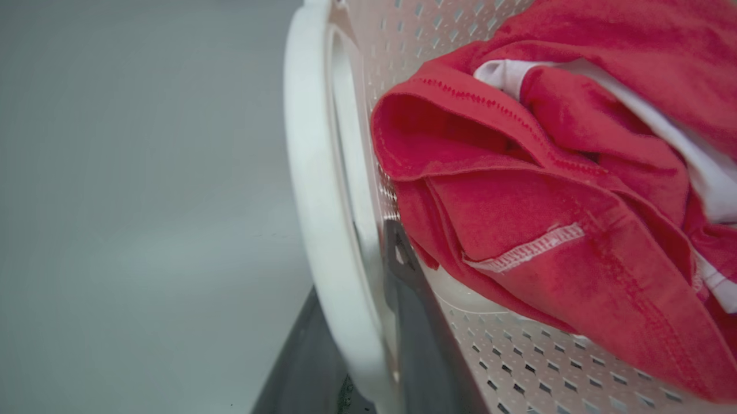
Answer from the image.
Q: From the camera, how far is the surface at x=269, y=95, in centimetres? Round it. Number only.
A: 37
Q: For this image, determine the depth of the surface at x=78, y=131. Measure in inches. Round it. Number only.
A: 14
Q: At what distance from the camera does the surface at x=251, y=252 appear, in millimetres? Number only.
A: 362
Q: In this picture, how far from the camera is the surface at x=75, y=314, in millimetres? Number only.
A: 352
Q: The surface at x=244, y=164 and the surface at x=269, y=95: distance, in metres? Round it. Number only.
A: 0.10
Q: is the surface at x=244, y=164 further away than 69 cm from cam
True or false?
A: false
